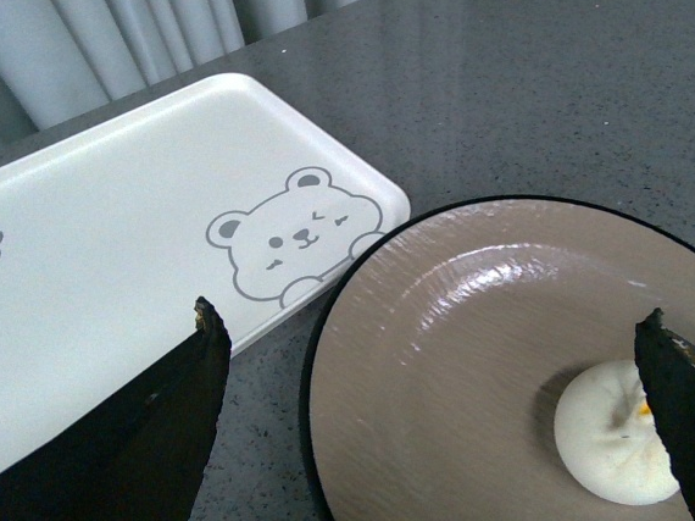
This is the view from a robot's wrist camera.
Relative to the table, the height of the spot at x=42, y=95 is 35 mm.
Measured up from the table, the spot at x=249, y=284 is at 0 mm.
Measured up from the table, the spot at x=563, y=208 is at 50 mm.
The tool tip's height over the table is 153 mm.
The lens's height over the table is 243 mm.
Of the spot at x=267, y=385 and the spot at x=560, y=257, the spot at x=560, y=257 is higher.
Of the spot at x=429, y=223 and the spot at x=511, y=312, the spot at x=511, y=312 is lower.
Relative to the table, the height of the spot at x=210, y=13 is 52 mm.
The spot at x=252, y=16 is 23 mm above the table.
